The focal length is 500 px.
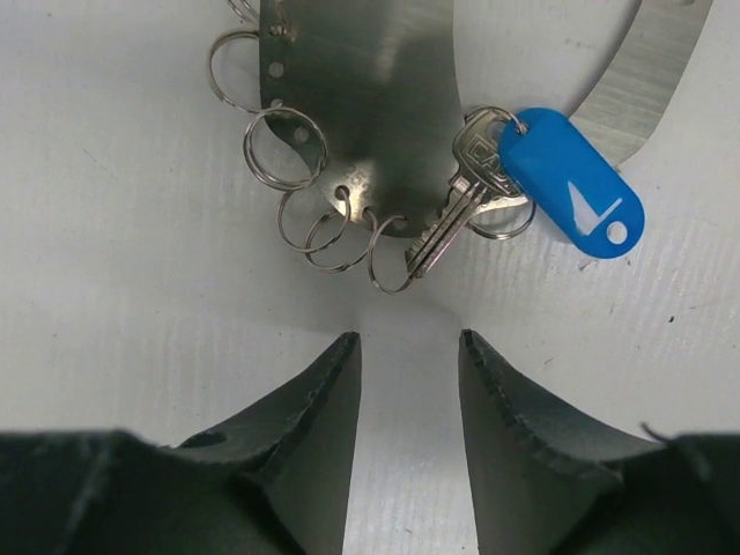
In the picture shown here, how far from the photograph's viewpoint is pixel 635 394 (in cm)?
15.8

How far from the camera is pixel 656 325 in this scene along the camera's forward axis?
0.500ft

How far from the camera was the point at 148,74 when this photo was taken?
14.5cm

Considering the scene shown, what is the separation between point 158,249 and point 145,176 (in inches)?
0.85

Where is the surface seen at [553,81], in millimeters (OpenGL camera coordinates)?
(53, 57, -140)

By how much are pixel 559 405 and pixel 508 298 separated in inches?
2.70

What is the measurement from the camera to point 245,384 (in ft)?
0.53

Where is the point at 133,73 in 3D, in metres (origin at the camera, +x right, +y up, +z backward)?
(-0.066, 0.057, -0.145)

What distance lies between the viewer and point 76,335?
16.2 cm

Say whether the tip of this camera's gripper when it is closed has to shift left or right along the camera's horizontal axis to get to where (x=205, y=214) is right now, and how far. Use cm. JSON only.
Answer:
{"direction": "left", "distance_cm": 6.0}

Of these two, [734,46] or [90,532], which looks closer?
[90,532]

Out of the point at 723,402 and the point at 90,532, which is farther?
the point at 723,402

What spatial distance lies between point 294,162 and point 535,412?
10.0 cm

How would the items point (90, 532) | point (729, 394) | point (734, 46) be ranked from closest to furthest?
point (90, 532)
point (734, 46)
point (729, 394)

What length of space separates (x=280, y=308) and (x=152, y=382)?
1.90 inches

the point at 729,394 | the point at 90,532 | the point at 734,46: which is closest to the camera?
the point at 90,532

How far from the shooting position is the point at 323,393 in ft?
0.32

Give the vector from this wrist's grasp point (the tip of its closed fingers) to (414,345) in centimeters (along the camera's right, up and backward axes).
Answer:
(0.2, -0.2, -0.9)

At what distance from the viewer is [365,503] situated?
170 mm

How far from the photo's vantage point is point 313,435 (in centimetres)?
7.8

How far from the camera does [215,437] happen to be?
0.08 metres

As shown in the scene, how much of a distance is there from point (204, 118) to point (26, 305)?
0.08 meters

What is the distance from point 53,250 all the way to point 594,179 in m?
0.16

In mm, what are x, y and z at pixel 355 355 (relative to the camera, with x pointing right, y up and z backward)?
(-3, -20, -129)

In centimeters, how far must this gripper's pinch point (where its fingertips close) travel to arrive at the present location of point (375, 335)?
1.3

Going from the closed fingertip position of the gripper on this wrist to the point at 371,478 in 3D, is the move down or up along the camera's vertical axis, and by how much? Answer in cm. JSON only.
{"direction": "down", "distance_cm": 4.8}

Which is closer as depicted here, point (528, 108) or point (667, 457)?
point (667, 457)
